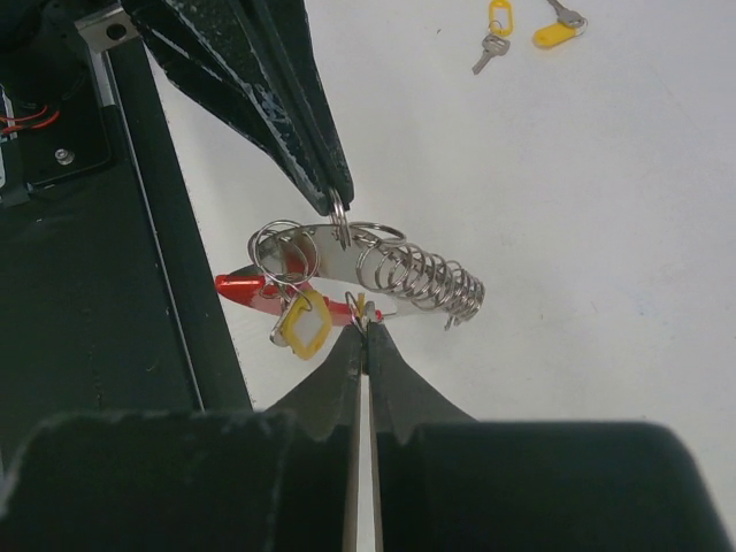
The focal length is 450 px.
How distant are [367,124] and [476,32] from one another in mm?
154

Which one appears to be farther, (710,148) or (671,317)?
(710,148)

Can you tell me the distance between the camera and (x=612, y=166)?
0.390 metres

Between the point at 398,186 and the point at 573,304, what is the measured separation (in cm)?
16.9

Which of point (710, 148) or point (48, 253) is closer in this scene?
point (48, 253)

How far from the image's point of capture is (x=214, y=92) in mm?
144

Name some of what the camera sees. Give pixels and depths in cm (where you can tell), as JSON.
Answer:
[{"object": "red clip", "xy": [244, 288], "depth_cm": 17.9}, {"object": "silver coiled strap", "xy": [428, 278]}]

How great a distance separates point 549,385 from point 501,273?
0.092m

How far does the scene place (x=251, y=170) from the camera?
381mm

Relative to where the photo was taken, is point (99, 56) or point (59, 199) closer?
point (59, 199)

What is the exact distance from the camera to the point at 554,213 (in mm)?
373

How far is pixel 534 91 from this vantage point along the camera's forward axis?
0.414 meters

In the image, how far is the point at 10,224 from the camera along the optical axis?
354 millimetres

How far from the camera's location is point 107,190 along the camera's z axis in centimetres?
36.9

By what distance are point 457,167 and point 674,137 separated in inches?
7.98

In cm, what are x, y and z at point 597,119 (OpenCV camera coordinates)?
(20.8, -14.9, 40.6)

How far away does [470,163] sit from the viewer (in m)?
0.388

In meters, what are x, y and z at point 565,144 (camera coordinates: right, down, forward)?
(0.174, -0.122, 0.396)
